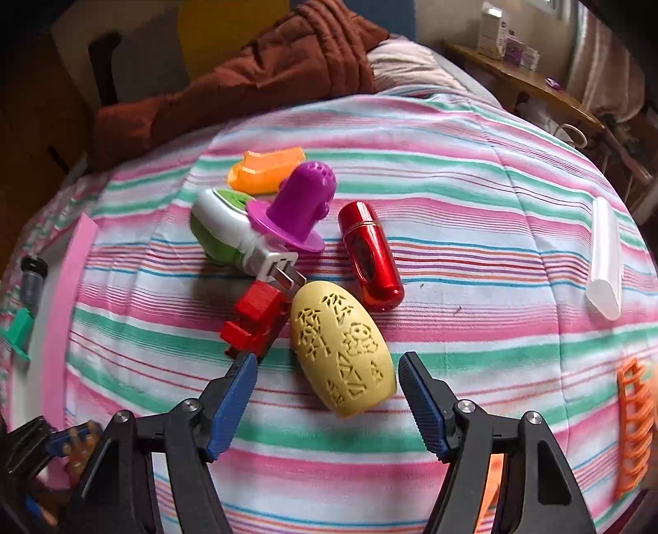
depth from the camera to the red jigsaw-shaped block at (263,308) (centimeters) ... 12.2
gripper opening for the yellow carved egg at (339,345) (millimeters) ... 42
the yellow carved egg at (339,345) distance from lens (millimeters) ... 114
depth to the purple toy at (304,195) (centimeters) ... 13.5
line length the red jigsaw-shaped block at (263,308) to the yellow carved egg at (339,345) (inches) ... 1.6
